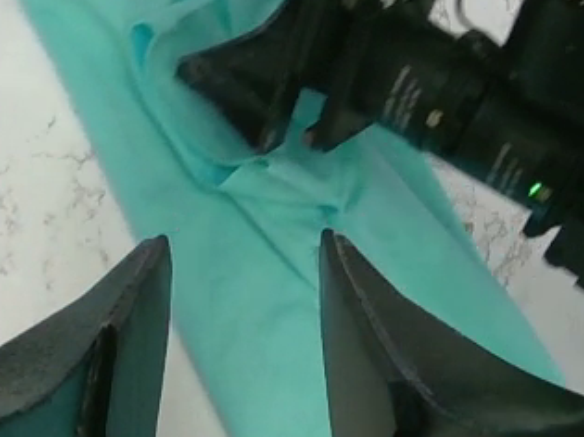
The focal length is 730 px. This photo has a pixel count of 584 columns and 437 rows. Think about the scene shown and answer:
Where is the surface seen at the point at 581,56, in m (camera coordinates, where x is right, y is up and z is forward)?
(0.110, 0.062, 0.277)

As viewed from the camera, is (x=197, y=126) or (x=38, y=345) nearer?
(x=38, y=345)

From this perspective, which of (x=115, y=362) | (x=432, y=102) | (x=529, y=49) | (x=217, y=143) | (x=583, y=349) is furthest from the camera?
(x=583, y=349)

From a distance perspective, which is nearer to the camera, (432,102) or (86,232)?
(432,102)

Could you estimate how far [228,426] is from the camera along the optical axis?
0.38 m

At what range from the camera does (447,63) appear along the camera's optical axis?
12.95 inches

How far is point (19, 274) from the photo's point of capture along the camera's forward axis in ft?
1.17

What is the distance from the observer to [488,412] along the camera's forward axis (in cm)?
6.5

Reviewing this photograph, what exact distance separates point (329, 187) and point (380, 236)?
4.8 centimetres

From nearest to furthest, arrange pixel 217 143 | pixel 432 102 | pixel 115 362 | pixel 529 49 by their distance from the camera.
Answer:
pixel 115 362
pixel 529 49
pixel 432 102
pixel 217 143

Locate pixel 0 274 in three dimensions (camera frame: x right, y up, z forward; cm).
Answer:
(-14.4, -2.8, 35.3)

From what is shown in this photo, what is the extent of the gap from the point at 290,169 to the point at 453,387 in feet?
1.14

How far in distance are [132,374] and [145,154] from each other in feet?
1.04

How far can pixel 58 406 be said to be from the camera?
0.07 m

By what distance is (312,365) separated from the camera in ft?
1.36

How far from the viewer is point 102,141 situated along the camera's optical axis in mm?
395

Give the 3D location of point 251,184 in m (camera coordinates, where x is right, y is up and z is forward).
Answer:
(-0.024, 0.020, 0.416)

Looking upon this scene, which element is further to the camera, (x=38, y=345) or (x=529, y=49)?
(x=529, y=49)

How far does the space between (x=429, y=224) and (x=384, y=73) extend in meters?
0.16

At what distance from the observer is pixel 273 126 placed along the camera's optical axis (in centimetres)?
35.9

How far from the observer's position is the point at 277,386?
402mm

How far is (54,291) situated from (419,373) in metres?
0.31
